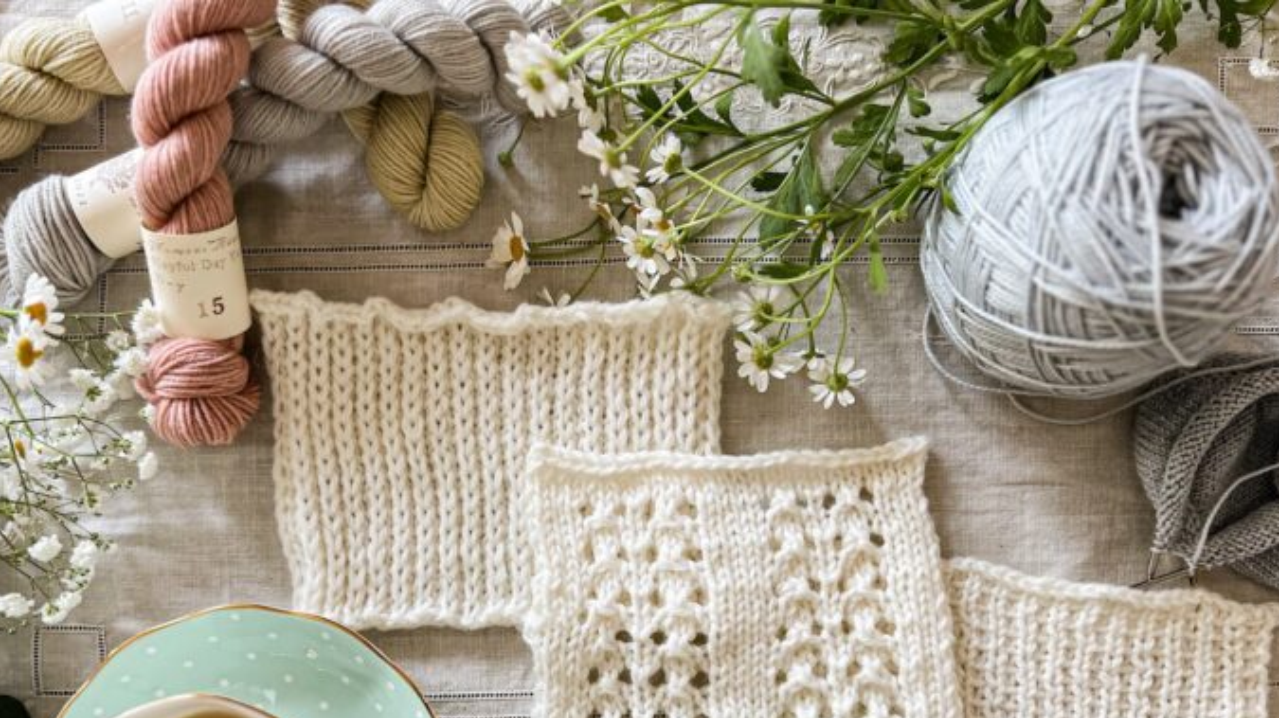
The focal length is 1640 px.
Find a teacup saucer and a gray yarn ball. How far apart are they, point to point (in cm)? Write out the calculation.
Teacup saucer: at (324, 713), depth ≈ 56.7 cm
Gray yarn ball: at (1103, 233), depth ≈ 49.4 cm
Offset in the image plane ≈ 28.9 cm
Depth offset = 56.7 − 49.4 = 7.3 cm
Distance = √(offset in the image plane² + depth offset²) = √(28.9² + 7.3²) = 29.8 cm
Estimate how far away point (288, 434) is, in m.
0.586
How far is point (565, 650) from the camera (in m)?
0.582
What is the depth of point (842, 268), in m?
0.596
